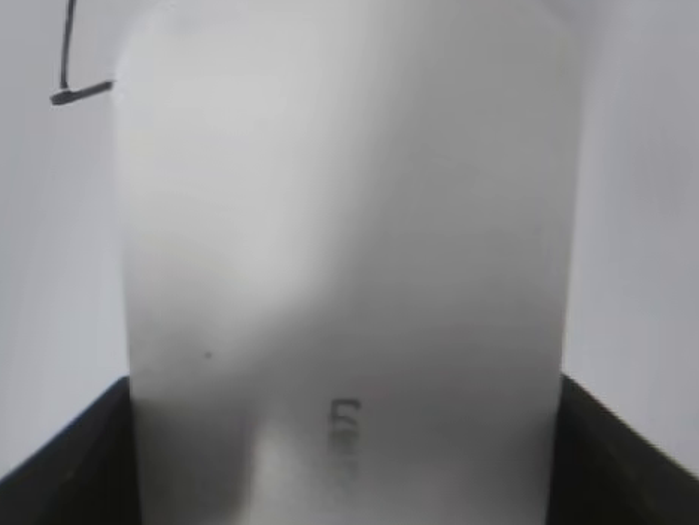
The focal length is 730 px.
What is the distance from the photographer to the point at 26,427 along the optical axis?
296 mm

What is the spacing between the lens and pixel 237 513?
0.104m

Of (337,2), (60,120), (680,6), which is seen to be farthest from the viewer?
(60,120)

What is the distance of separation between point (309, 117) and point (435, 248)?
0.023 metres

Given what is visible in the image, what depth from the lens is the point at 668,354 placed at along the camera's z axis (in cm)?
26.9

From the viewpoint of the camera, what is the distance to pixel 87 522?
8.7 cm

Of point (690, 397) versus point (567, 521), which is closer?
point (567, 521)

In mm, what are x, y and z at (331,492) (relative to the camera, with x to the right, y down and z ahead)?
(-3, 32, 102)

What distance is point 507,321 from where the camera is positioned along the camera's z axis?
0.097 m

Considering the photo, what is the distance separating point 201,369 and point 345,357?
0.064 feet

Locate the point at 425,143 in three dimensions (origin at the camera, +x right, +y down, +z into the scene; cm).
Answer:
(1.0, -1.5, 9.2)

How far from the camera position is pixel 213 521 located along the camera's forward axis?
0.104 meters

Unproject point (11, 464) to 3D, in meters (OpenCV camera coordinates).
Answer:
(-0.138, 0.082, 0.299)

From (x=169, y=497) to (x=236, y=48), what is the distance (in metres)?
0.062

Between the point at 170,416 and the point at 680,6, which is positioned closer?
the point at 170,416

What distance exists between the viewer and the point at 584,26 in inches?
10.24

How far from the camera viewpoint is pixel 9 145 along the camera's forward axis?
283 millimetres

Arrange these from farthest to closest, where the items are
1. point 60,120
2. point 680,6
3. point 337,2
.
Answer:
point 60,120 > point 680,6 > point 337,2

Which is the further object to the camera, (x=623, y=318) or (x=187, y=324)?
(x=623, y=318)

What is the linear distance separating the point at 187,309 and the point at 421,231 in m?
0.032

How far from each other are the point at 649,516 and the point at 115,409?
0.069m

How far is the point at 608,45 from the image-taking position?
260 mm

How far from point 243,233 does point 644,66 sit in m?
0.213
